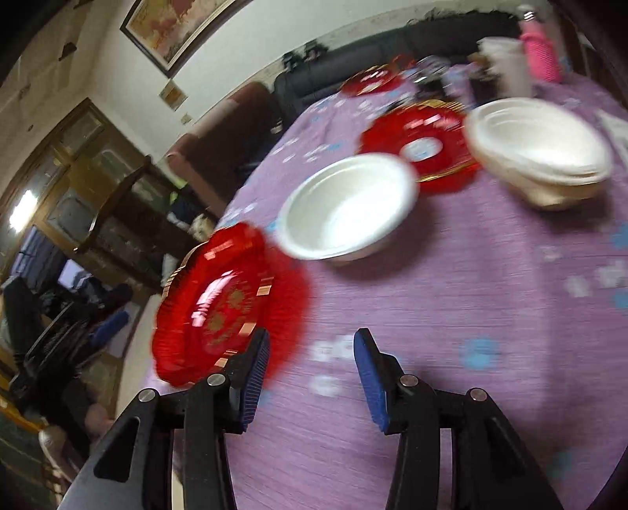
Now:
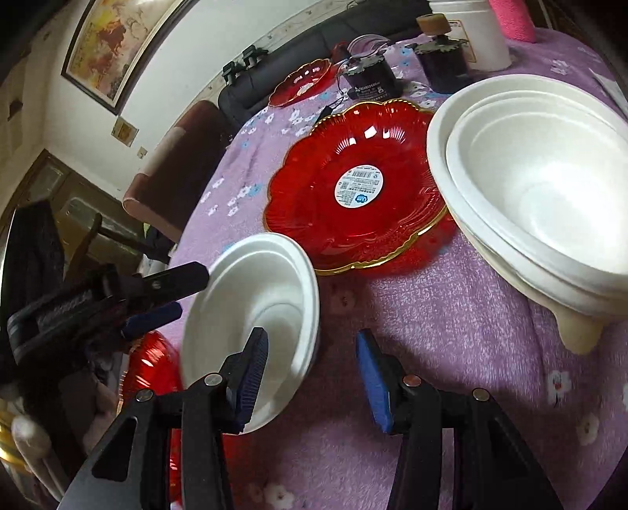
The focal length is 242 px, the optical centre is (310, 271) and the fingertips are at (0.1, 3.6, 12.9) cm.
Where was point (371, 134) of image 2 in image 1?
[431, 122]
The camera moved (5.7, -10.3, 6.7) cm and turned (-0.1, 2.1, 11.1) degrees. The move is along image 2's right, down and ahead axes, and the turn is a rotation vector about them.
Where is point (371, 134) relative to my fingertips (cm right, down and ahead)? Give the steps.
Same point in image 1: (431, 122)
Lens distortion: too large to triangulate
Depth: about 17.9 cm
Right of the camera: about 5.2 cm
Down from the camera: about -11.8 cm
Offset = (right, down, depth) - fingertips = (5.2, -11.8, 17.9) - (0.1, 3.6, 12.9) = (5.1, -15.4, 5.0) cm
If I closed now, would that point be between the fingertips? no
